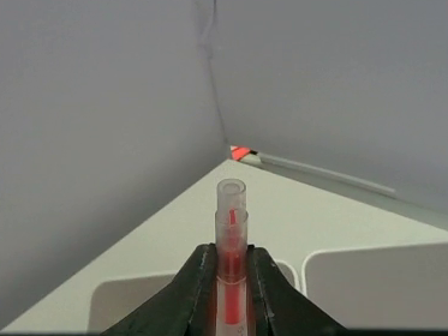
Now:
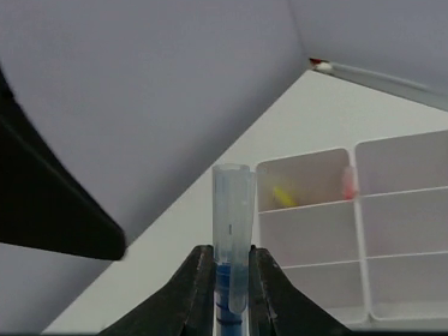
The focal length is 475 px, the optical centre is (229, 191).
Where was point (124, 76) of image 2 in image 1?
out of view
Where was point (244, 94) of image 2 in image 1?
[133, 180]
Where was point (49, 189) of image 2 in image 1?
moved
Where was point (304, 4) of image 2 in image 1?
[229, 66]
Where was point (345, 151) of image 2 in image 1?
[288, 271]
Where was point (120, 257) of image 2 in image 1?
moved
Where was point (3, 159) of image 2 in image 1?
moved
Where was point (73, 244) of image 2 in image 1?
moved
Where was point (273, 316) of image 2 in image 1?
on the gripper
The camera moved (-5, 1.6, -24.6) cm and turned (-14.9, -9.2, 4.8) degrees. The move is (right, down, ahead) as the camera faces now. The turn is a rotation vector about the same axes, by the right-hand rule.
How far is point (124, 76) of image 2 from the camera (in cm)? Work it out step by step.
In image 1: out of view, so can't triangulate
Depth ≈ 58.9 cm
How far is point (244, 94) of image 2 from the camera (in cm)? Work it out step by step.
In image 1: (133, 180)
Lens distortion: small
With the camera's turn undone = (133, 180) rotated by (14.9, 9.2, -4.8) degrees = (203, 59)
Parallax in x = 203 − 244 = -41 px
Pixels from centre = 203 − 229 = -26 px
Depth = (focal length × move right − pixels from centre × move ahead) ÷ parallax = (475 × (-5) − (-26) × (-24.6)) ÷ (-41) = (-2375 − 639.6) ÷ (-41) = -3014.6 ÷ (-41) = 73.5 cm
